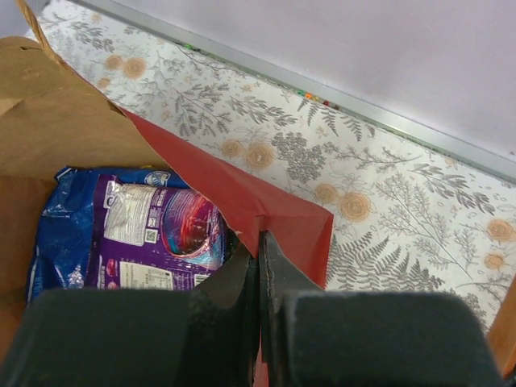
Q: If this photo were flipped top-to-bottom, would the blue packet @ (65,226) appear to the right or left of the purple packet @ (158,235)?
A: left
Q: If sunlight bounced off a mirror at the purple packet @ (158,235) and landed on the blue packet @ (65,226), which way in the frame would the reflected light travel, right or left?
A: left
